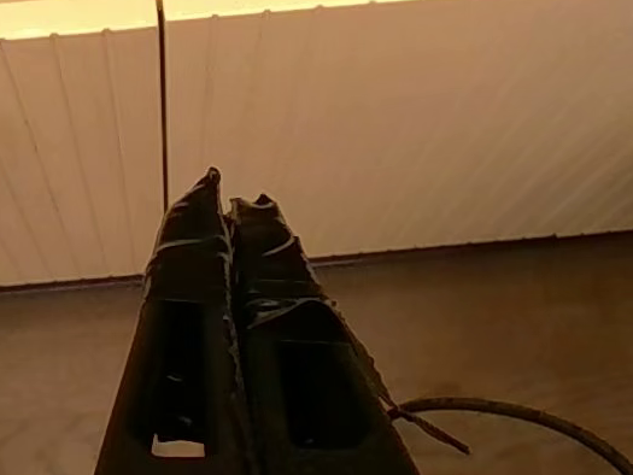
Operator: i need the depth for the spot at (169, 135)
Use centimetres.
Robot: 39.8
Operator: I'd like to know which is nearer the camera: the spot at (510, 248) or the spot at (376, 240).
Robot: spot at (376, 240)
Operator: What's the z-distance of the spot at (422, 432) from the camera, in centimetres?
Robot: 71.3
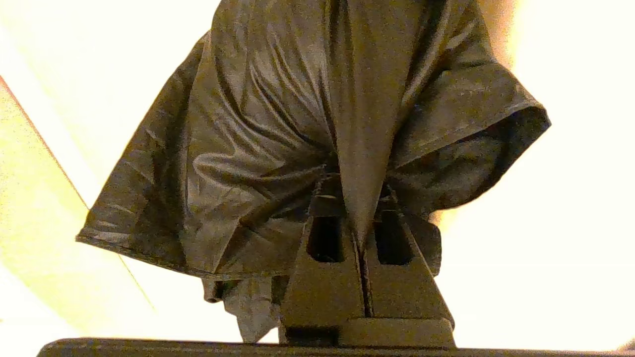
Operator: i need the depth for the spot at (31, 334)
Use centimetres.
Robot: 73.8
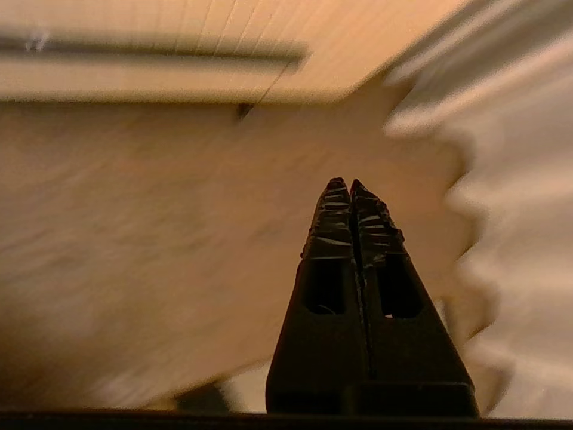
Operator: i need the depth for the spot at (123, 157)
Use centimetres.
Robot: 63.1
